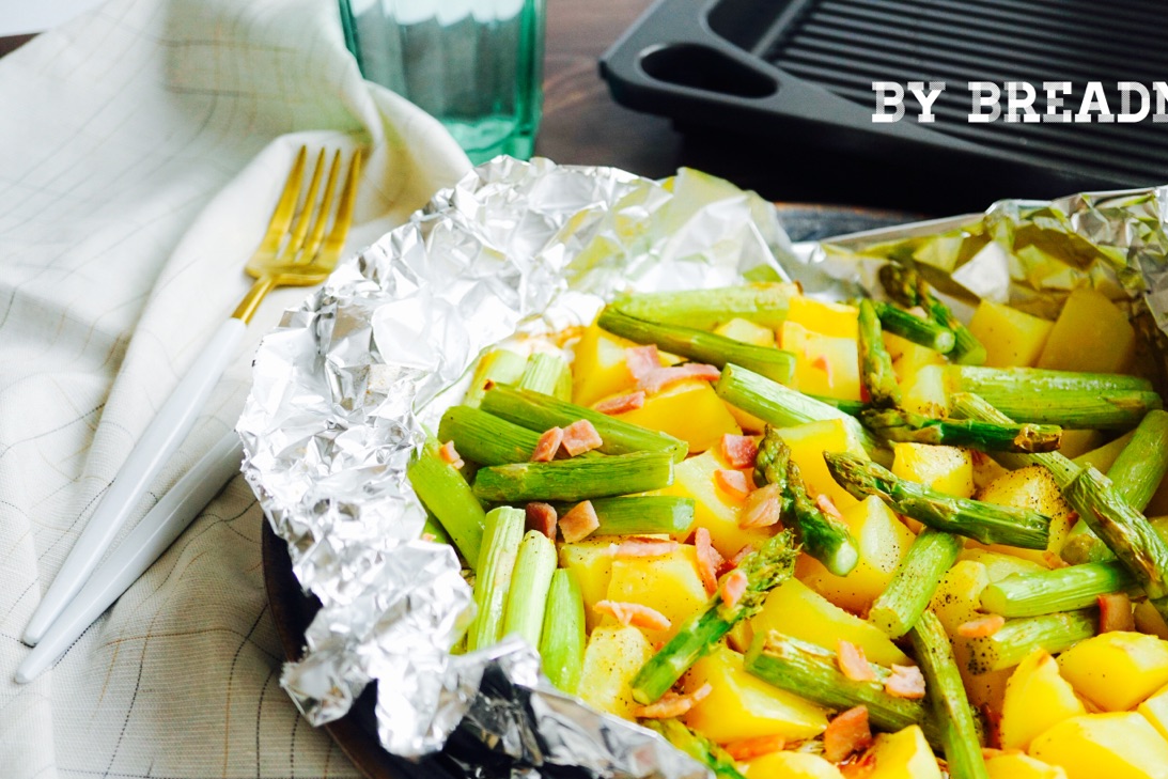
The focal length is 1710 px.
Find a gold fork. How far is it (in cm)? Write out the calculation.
Location: (180, 411)
Opposite edges: (26, 642), (355, 154)
Size in pixels = √((355 − 26)² + (642 − 154)²) = 589 px
Physical size ≈ 15.4 cm
Distance from the camera = focal length × physical size / size in pixels = 1710 × 15.4 / 589 = 44.7 cm
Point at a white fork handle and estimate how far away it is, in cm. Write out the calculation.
Location: (137, 473)
Opposite edges: (26, 642), (239, 320)
Size in pixels = √((239 − 26)² + (642 − 320)²) = 386 px
Physical size ≈ 9.5 cm
Distance from the camera = focal length × physical size / size in pixels = 1710 × 9.5 / 386 = 42.1 cm
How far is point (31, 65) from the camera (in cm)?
55.3
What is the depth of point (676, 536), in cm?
40.0
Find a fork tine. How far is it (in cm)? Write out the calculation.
Location: (341, 217)
Opposite edges: (325, 267), (359, 149)
Size in pixels = √((359 − 325)² + (267 − 149)²) = 123 px
Physical size ≈ 3.7 cm
Distance from the camera = focal length × physical size / size in pixels = 1710 × 3.7 / 123 = 51.4 cm
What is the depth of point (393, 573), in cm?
36.2
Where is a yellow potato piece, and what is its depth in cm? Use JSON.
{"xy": [1119, 762], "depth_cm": 35.0}
